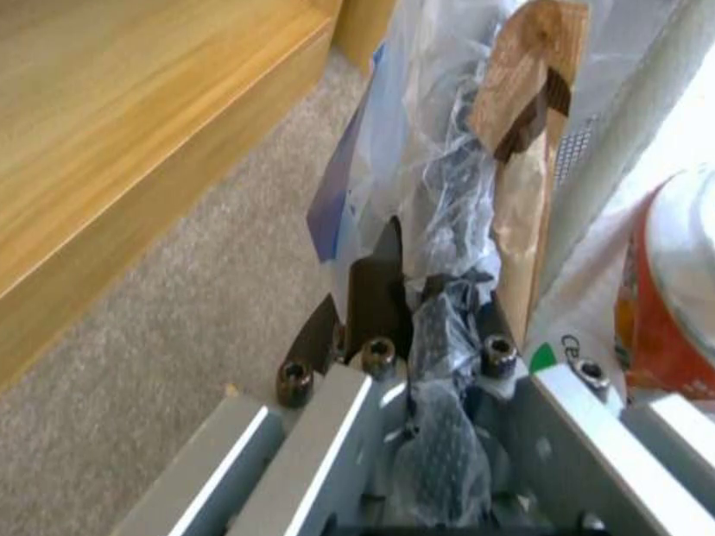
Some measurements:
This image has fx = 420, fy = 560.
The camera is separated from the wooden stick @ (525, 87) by 11cm.
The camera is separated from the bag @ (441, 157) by 12cm.
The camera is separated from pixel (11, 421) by 31cm.
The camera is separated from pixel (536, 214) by 11cm.
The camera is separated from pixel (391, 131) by 15cm.
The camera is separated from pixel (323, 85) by 57cm.
